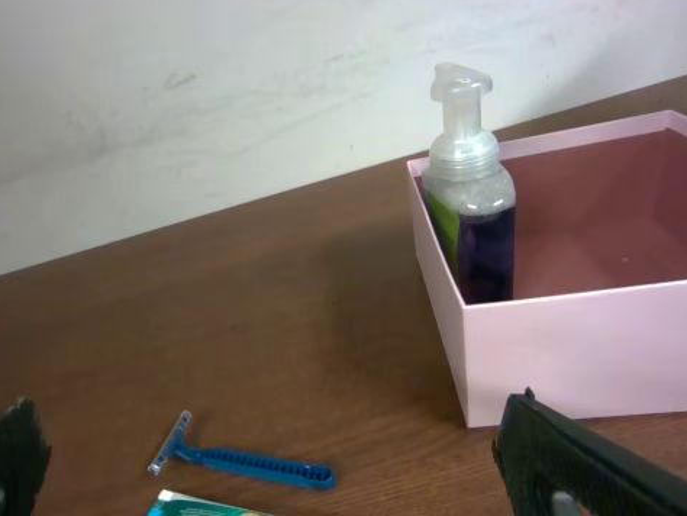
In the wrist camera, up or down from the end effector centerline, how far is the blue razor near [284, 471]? 16.1 cm down
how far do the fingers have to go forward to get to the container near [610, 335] 10.5 cm
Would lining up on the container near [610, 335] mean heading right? yes
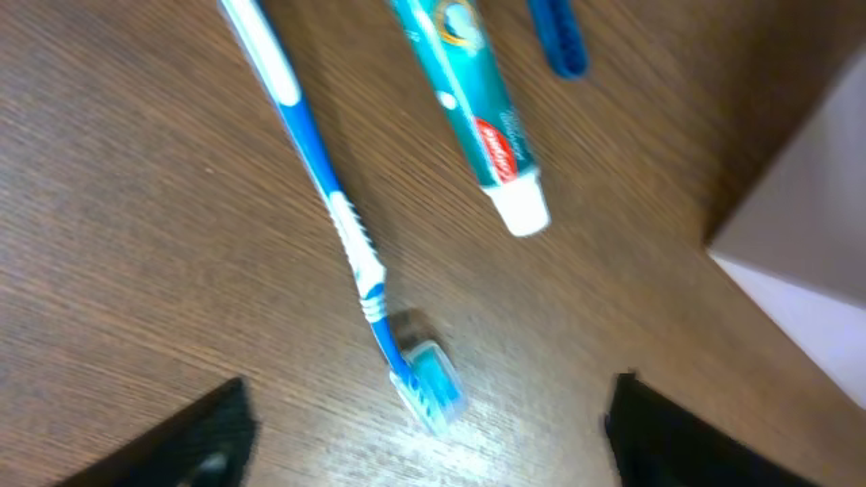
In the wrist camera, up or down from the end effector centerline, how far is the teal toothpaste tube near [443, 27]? 7.3 cm up
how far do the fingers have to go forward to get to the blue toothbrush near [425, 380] 7.0 cm
